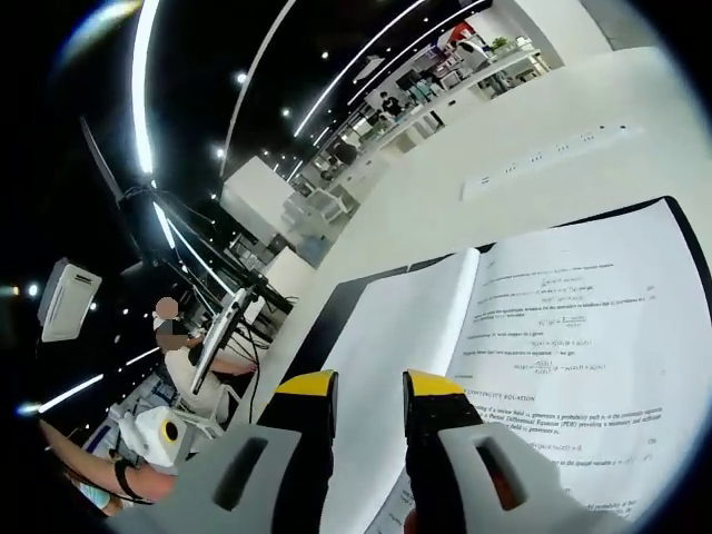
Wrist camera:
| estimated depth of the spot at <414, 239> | 330 mm. |
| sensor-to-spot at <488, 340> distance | 131 mm. |
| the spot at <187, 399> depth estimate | 1030 mm. |
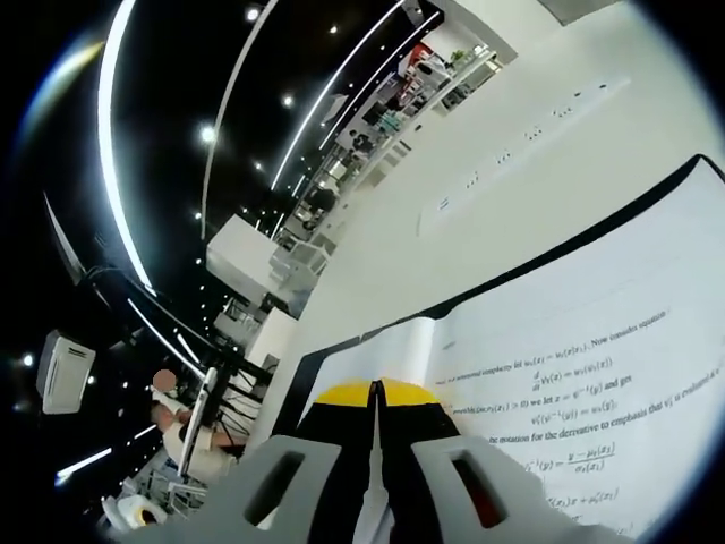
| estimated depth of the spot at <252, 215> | 4619 mm. |
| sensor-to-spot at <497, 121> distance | 252 mm. |
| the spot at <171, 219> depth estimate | 2650 mm. |
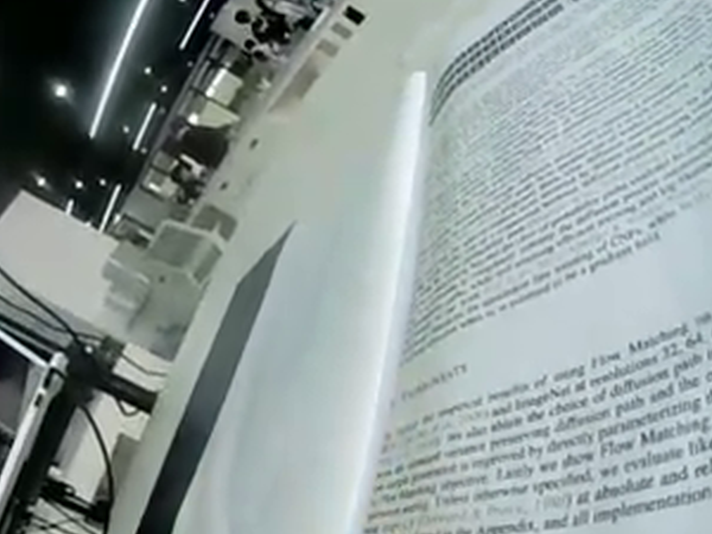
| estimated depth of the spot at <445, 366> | 123 mm. |
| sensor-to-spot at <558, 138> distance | 134 mm. |
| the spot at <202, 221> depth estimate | 3250 mm. |
